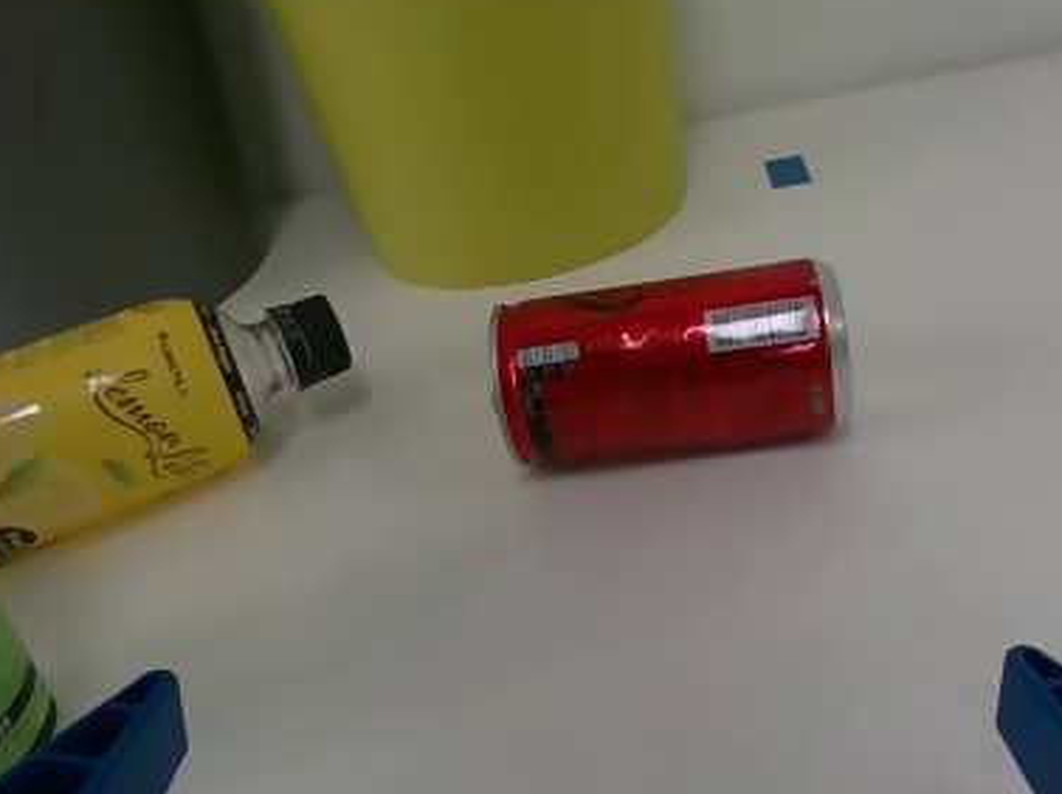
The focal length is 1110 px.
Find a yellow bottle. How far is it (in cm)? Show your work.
Position in the image: (49, 440)
Endpoints: (99, 323), (168, 493)
Size in pixels = √((168 - 99)² + (493 - 323)²) = 183 px
Actual size ≈ 6.1 cm
Distance from the camera = focal length · actual size / size in pixels = 1110 · 6.1 / 183 = 37.0 cm
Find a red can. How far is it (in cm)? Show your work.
Position in the image: (773, 353)
Endpoints: (493, 391), (845, 343)
Size in pixels = √((845 - 493)² + (391 - 343)²) = 355 px
Actual size ≈ 10.4 cm
Distance from the camera = focal length · actual size / size in pixels = 1110 · 10.4 / 355 = 32.5 cm
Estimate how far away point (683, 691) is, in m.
0.268
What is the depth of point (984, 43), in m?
0.622
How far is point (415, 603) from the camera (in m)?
0.314
